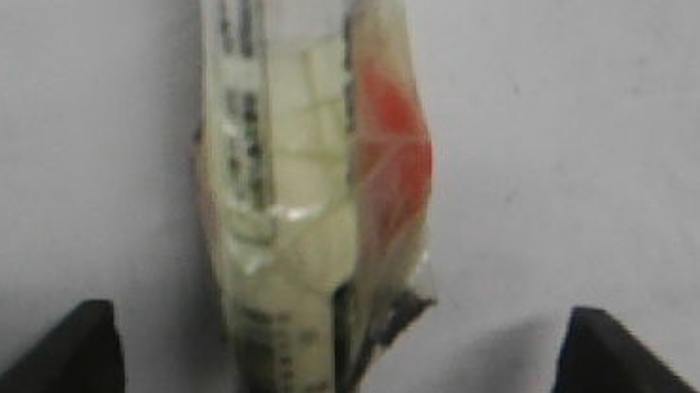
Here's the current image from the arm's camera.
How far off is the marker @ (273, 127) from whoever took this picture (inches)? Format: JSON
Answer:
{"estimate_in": 3.7}
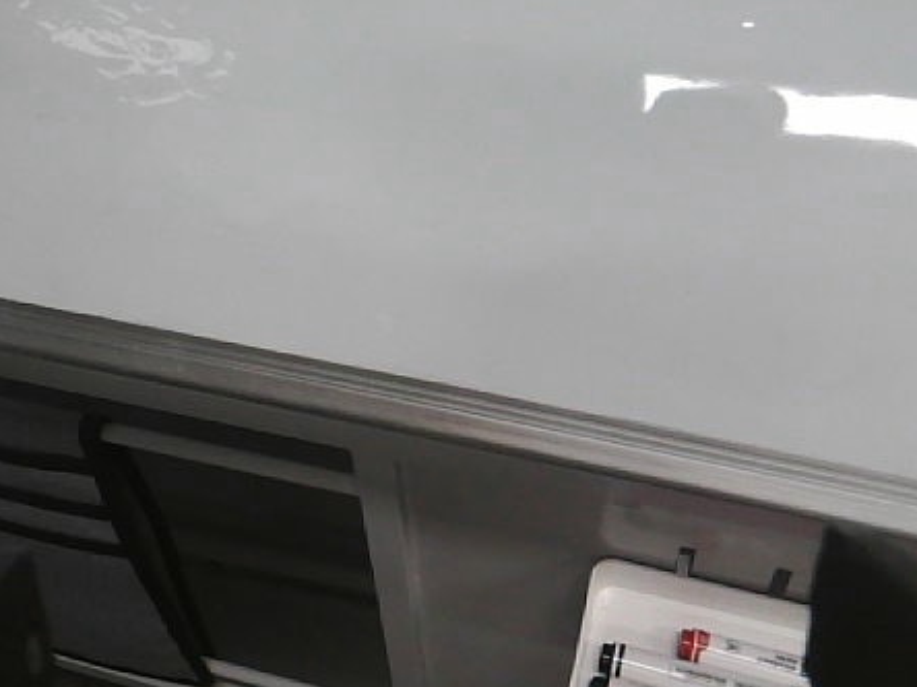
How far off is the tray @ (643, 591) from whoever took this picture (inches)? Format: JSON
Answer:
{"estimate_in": 17.9}
